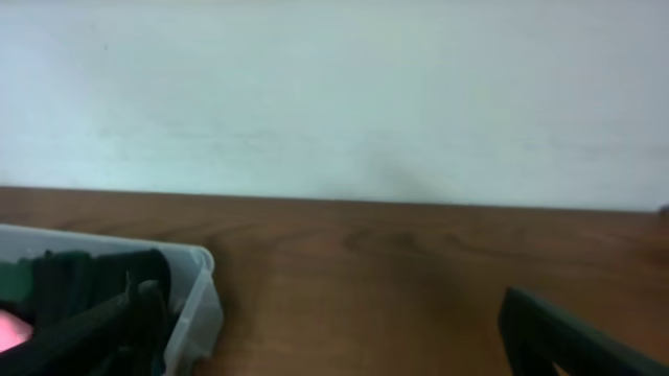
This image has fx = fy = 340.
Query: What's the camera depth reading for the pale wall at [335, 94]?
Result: around 500mm
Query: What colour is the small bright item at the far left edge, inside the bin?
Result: Bright pink
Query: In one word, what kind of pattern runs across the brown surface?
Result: Grain
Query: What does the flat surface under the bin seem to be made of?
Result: Wood or wood-look laminate
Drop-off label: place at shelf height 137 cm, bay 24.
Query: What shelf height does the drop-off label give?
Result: The label gives a shelf height of 137 cm.
